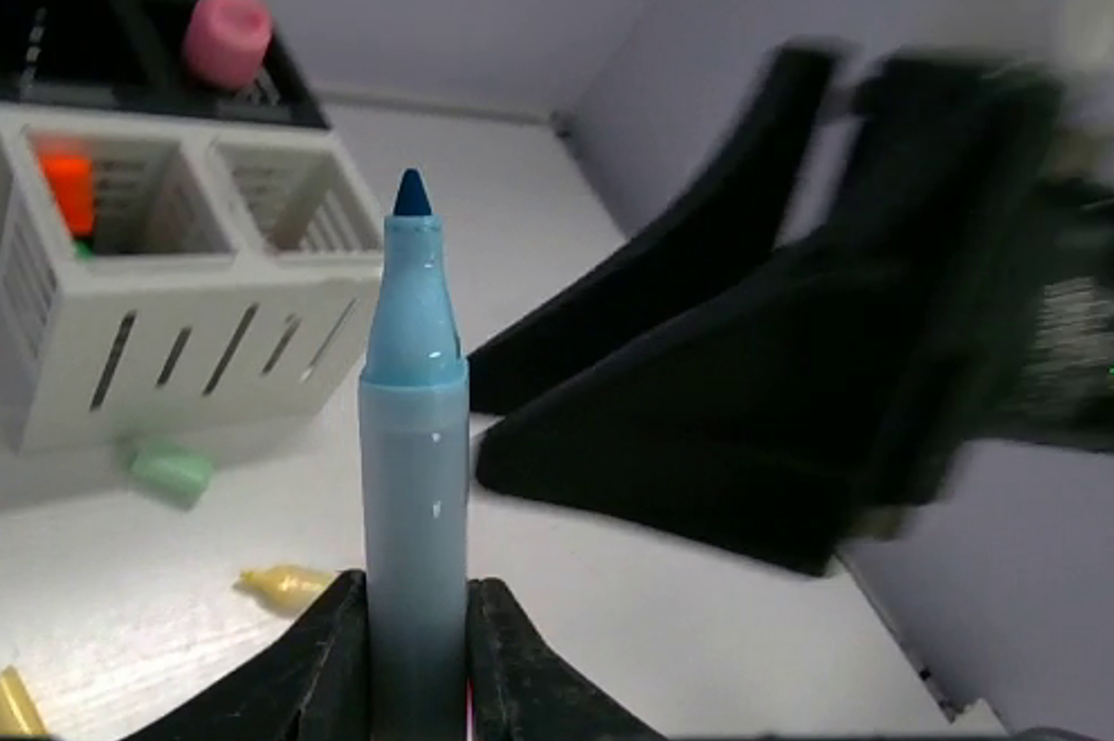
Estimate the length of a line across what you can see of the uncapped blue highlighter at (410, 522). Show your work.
Real span ≈ 1.4 cm
Edges: (364, 522), (466, 522)
Span in pixels = 466 - 364 = 102 px
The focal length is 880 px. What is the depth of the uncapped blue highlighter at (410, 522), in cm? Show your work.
Depth = focal length × real span / span in pixels = 880 × 1.4 / 102 = 12.1 cm
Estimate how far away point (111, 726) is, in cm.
40.2
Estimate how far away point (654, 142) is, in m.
0.93
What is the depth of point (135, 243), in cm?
48.7
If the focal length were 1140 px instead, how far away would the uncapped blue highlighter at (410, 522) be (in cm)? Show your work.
Depth = focal length × real span / span in pixels = 1140 × 1.4 / 102 = 15.6 cm
